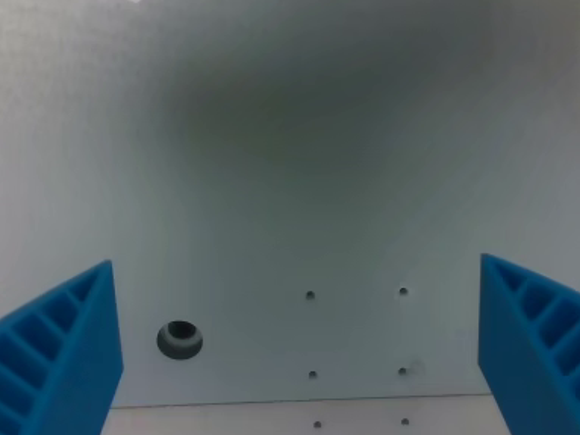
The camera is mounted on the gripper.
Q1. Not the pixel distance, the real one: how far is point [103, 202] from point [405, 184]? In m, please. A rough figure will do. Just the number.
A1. 0.11

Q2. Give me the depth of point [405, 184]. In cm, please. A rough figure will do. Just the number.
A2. 33

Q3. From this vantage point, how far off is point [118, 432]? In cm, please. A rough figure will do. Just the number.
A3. 37

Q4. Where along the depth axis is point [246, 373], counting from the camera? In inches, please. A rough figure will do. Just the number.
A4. 14

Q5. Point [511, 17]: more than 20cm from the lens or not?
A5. Yes.

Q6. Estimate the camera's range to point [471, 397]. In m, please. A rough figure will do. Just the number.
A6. 0.37

